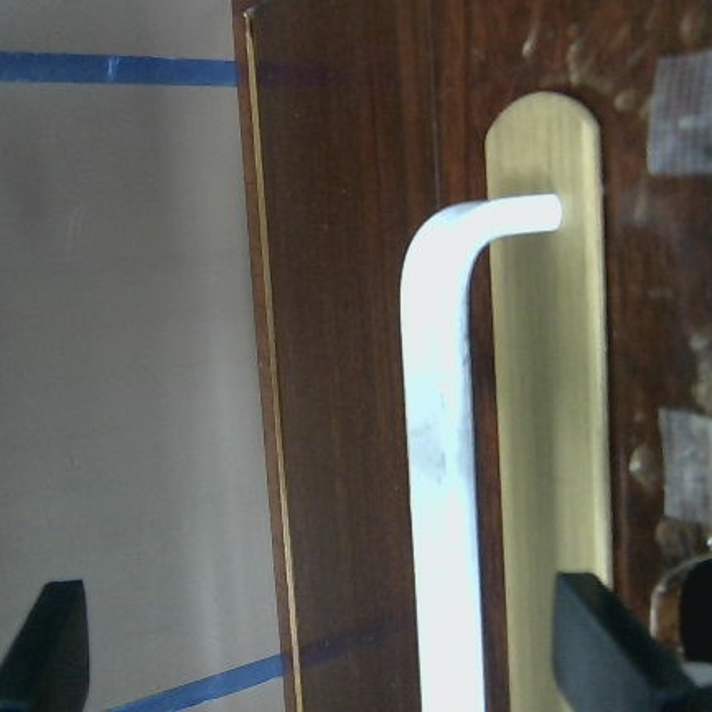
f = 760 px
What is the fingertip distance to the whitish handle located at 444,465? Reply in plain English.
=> The fingertips are 4.0 cm from the whitish handle located at 444,465.
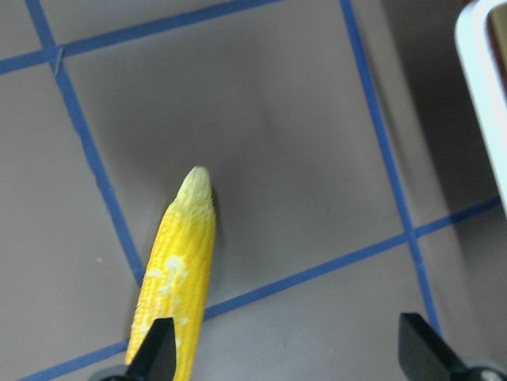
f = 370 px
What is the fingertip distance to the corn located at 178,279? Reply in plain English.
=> The fingertips are 12.8 cm from the corn located at 178,279.
